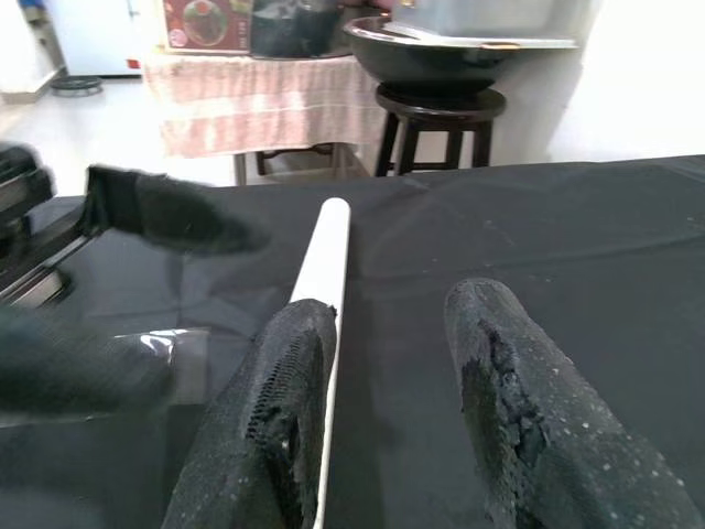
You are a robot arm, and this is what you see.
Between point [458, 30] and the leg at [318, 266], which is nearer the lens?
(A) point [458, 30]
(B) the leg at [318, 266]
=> (B) the leg at [318, 266]
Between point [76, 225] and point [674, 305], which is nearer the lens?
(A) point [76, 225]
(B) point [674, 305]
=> (A) point [76, 225]
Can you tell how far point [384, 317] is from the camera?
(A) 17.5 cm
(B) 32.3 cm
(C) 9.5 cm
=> (B) 32.3 cm
